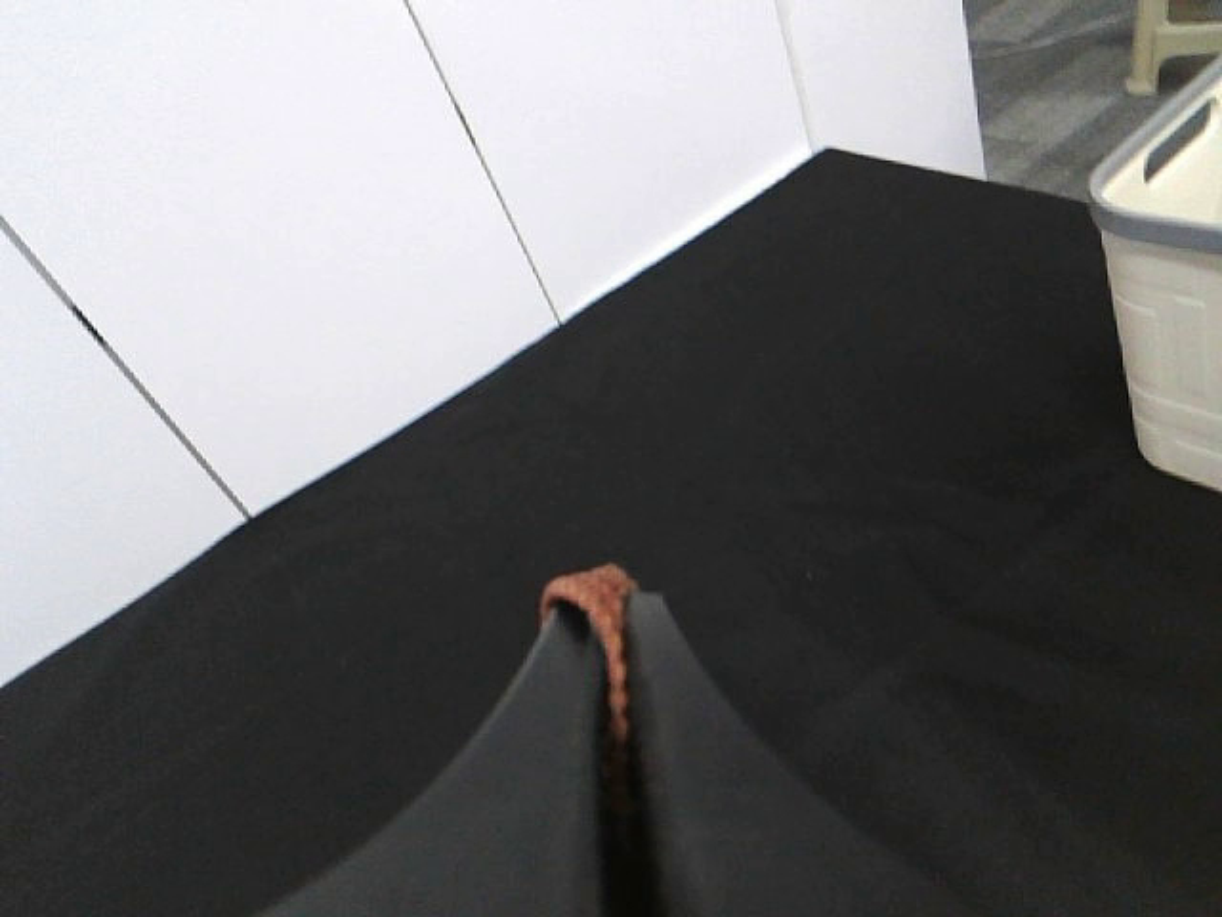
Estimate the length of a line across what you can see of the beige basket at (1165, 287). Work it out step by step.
True size ≈ 22.8 cm
Edges: (1155, 115), (1155, 465)
Apparent size = 465 − 115 = 350 px
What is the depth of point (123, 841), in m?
0.728
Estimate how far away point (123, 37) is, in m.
0.779
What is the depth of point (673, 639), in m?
0.103
